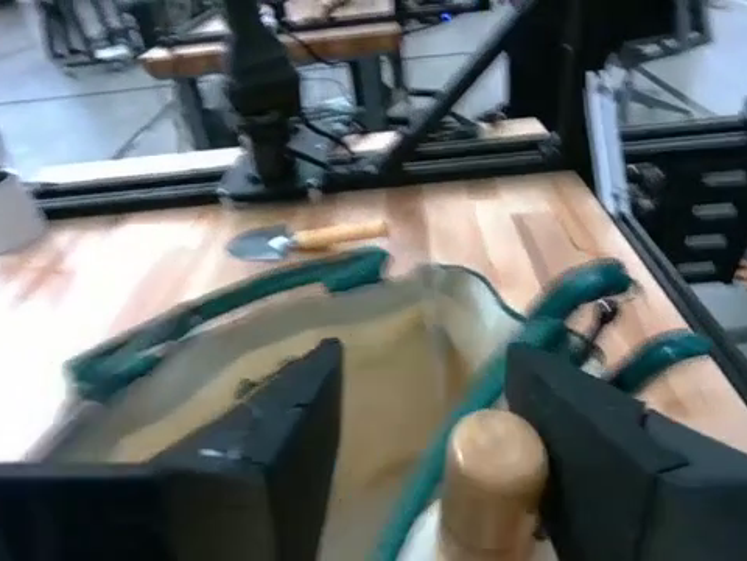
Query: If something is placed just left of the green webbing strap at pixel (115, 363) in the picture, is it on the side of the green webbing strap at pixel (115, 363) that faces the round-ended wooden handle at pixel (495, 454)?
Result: no
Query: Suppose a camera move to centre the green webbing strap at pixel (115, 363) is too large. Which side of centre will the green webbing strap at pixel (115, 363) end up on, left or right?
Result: right
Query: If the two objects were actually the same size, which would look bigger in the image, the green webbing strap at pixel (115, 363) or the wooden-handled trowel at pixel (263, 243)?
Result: the green webbing strap
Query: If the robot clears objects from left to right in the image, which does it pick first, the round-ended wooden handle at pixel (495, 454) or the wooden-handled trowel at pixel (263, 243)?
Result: the wooden-handled trowel
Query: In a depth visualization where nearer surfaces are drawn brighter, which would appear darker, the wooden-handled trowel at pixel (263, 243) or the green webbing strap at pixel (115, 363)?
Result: the wooden-handled trowel
